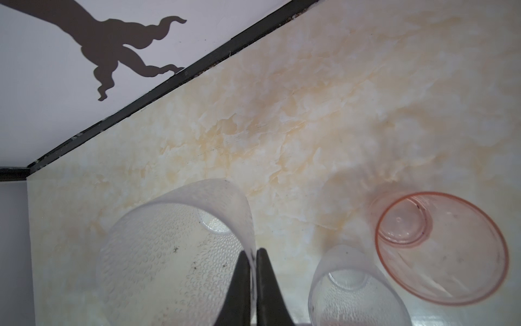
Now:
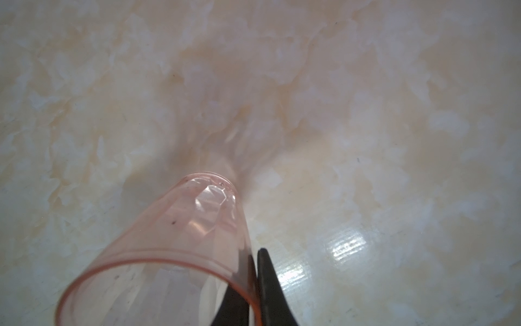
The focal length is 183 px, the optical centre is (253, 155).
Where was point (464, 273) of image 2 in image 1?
out of view
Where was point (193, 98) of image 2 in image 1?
[398, 139]
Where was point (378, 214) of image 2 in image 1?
out of view
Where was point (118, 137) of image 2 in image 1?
[332, 151]
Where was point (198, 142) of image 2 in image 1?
[394, 169]
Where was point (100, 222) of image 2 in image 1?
[300, 200]
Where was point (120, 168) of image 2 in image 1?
[327, 171]
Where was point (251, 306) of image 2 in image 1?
on the gripper
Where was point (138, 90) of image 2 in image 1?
[356, 126]
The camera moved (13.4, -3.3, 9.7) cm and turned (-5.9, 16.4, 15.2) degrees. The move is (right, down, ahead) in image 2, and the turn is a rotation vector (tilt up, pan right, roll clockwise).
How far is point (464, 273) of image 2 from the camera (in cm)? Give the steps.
In image 1: out of view, so can't triangulate
Estimated depth ~ 13.4 cm
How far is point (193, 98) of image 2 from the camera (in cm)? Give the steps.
In image 1: (398, 139)
Lens distortion: small
Corrected for the turn = (398, 139) rotated by (5.9, -16.4, -15.2) degrees = (320, 97)
Disparity in x = 320 - 193 = 127 px
Pixels from centre = 320 - 253 = 67 px
Depth = (focal length * move right - pixels from centre * move ahead) / disparity = (183 * 13.4 - 67 * 9.7) / 127 = (2452.2 - 649.9) / 127 = 1802.3 / 127 = 14.2 cm
